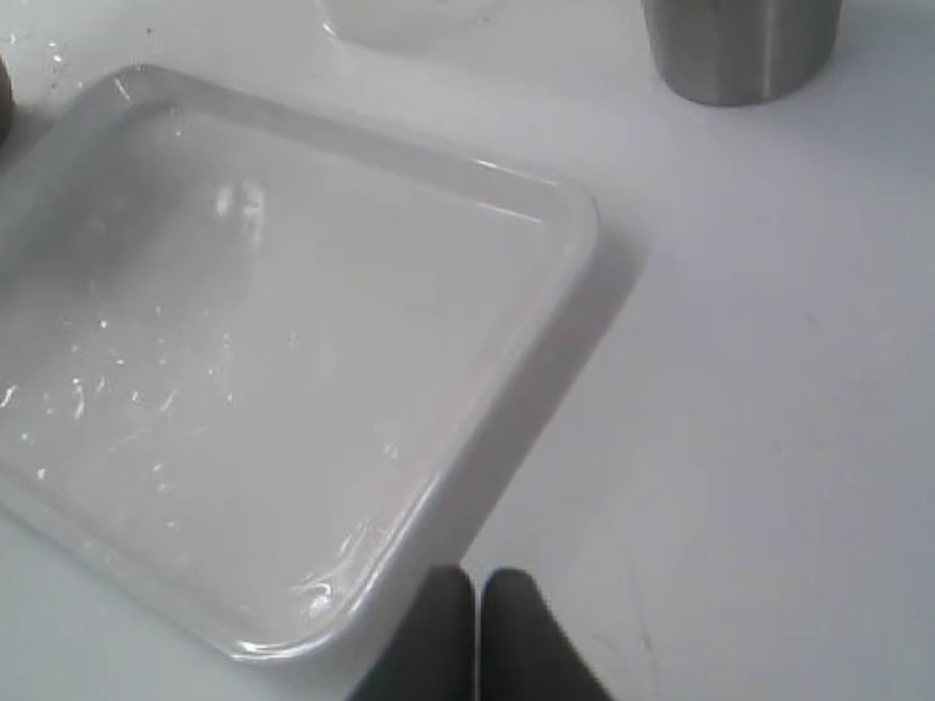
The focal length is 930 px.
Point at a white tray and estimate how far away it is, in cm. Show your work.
Pixel: (234, 341)
Edges: (85, 561), (362, 124)
Apparent span = √((362 − 85)² + (561 − 124)²) = 517 px
Actual span ≈ 18.1 cm
Distance = focal length × actual span / apparent span = 930 × 18.1 / 517 = 32.6 cm
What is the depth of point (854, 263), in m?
0.28
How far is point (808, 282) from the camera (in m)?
0.28
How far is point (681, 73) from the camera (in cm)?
31.9
